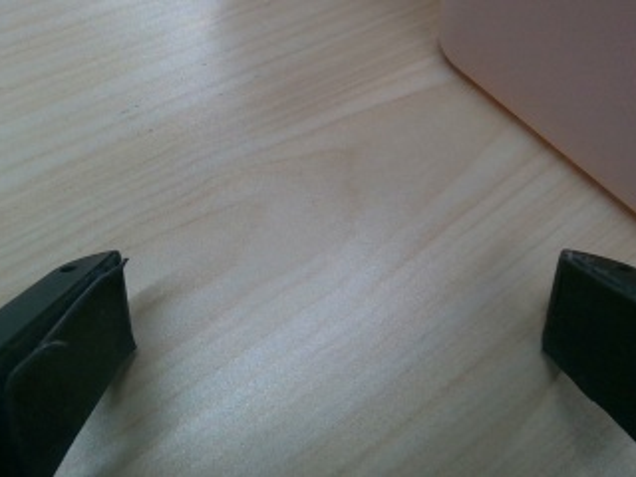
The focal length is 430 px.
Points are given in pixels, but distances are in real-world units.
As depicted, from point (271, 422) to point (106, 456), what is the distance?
0.112 ft

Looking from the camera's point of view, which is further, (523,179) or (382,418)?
(523,179)

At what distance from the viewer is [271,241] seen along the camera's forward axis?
0.358 ft

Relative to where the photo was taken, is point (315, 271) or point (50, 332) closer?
point (50, 332)

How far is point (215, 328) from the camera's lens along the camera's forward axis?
0.098 metres

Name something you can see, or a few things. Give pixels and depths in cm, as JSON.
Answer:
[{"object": "box wall", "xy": [591, 102], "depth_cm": 10.7}]

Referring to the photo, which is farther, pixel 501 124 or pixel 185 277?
pixel 501 124

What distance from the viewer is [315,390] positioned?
3.69 inches

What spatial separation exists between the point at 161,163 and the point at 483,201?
0.088 m

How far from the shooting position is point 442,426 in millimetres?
92

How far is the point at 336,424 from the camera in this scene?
0.091m

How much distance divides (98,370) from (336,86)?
103mm

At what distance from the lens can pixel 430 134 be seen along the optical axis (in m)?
0.128

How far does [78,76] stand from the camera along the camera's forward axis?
5.15 inches

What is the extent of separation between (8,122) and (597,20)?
0.154 m

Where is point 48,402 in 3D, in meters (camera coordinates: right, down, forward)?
(-0.038, 0.023, 0.059)

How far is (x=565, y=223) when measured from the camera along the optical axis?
11.6 cm

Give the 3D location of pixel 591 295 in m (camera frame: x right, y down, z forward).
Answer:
(0.047, 0.010, 0.077)
